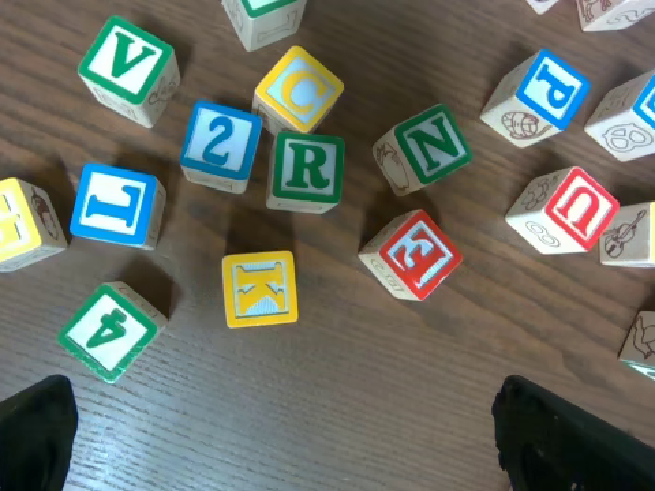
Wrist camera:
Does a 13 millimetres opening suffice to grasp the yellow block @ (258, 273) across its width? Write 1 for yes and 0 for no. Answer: 0
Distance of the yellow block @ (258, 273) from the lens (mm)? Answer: 185 millimetres
